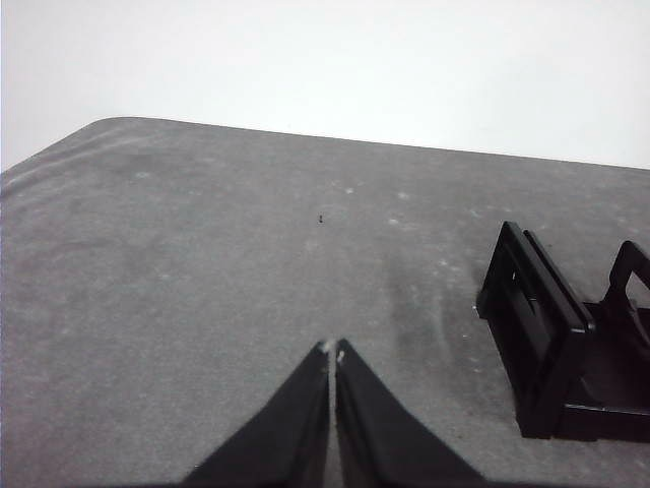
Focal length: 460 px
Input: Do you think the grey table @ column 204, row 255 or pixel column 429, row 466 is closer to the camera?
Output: Pixel column 429, row 466
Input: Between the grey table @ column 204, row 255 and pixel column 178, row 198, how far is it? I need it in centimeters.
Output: Approx. 12.1cm
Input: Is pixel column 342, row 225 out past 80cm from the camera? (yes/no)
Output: No
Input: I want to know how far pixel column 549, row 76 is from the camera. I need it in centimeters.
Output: Approx. 65.1cm
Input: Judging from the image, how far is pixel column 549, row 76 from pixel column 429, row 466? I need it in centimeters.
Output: Approx. 70.3cm
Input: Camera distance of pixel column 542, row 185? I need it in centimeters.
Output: Approx. 61.9cm
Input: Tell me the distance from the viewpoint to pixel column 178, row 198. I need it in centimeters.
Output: Approx. 49.0cm
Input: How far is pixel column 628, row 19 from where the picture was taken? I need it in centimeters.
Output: Approx. 61.0cm
